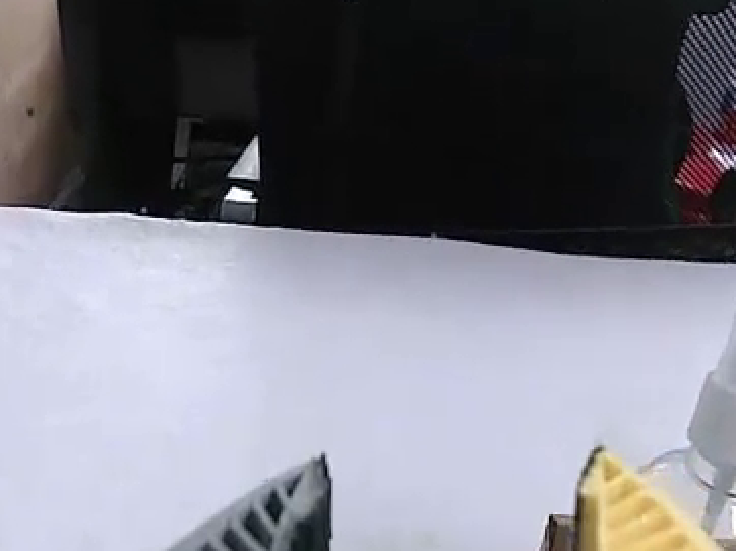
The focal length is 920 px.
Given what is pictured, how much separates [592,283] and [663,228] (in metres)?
0.18

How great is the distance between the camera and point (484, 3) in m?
0.56

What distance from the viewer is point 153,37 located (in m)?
1.80

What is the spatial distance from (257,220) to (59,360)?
1.112ft

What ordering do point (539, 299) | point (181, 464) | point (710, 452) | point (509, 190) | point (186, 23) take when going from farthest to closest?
point (186, 23)
point (509, 190)
point (539, 299)
point (181, 464)
point (710, 452)

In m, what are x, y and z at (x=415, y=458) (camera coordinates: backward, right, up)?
(-0.369, 0.019, -0.074)

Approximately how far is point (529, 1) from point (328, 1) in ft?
0.41

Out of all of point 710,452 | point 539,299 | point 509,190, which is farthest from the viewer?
point 509,190

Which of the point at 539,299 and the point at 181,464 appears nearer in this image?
the point at 181,464

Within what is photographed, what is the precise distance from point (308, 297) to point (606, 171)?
27.1 centimetres

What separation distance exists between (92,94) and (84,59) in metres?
0.08

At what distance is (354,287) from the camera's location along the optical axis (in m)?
0.48

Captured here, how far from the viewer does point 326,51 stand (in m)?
0.60

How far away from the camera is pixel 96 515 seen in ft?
1.09

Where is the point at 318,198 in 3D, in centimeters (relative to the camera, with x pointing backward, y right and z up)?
(-68.7, -3.7, 5.8)

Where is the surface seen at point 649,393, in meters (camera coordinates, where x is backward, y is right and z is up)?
(-0.419, 0.130, -0.054)

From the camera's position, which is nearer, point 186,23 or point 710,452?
point 710,452

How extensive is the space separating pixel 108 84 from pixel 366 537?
59.21 inches

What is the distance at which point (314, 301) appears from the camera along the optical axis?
46.4cm

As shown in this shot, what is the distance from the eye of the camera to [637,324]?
469 mm

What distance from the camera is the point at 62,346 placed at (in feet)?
1.37

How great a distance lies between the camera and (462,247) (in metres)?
0.53

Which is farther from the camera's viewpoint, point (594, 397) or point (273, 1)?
point (273, 1)
